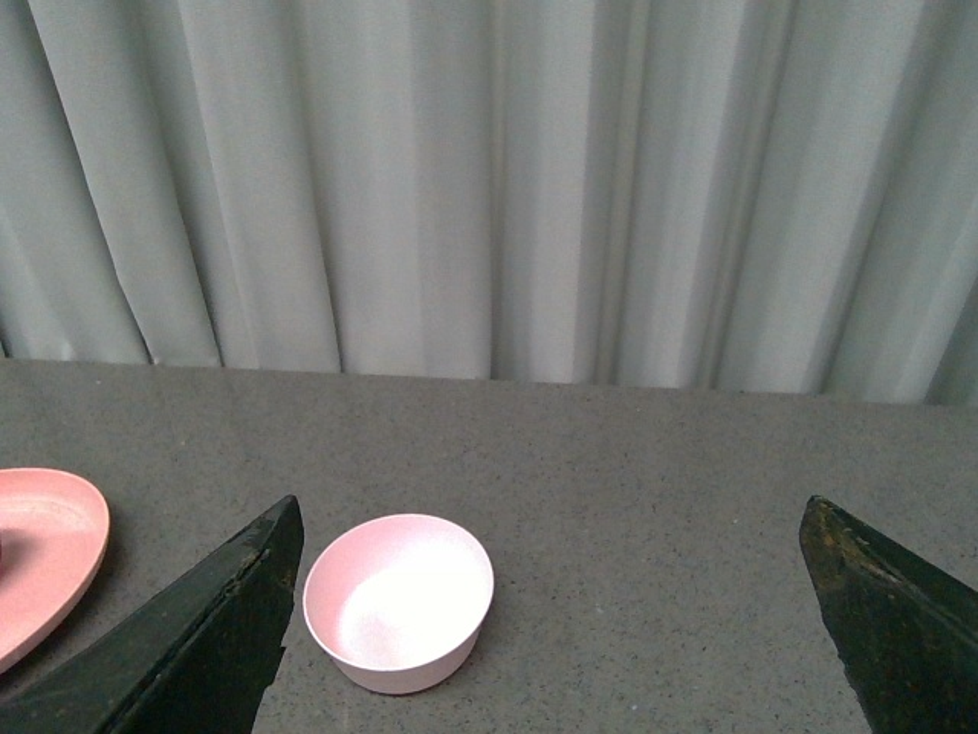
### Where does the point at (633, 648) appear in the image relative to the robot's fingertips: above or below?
Below

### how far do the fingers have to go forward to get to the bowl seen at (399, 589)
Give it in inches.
Approx. 9.0 inches

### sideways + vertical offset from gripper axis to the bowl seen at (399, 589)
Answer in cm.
Left by 7.4 centimetres; down by 28.7 centimetres

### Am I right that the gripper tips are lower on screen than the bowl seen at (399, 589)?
No

